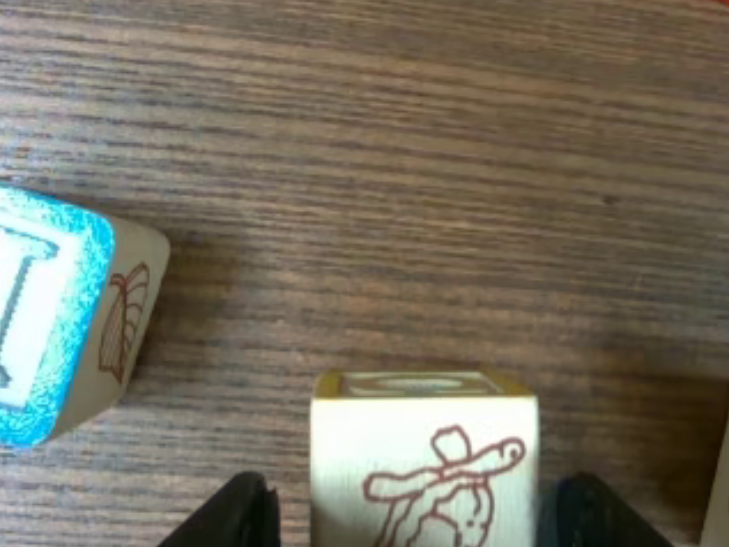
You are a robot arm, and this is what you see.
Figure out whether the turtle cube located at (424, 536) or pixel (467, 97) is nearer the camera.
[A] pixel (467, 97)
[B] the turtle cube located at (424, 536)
[B] the turtle cube located at (424, 536)
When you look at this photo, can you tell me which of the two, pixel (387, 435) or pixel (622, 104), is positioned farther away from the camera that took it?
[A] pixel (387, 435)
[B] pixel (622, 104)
[B] pixel (622, 104)
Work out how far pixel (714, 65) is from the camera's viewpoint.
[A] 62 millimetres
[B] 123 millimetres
[B] 123 millimetres
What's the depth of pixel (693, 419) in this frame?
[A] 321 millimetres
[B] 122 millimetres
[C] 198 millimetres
[B] 122 millimetres
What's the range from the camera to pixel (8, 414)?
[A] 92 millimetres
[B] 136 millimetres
[A] 92 millimetres
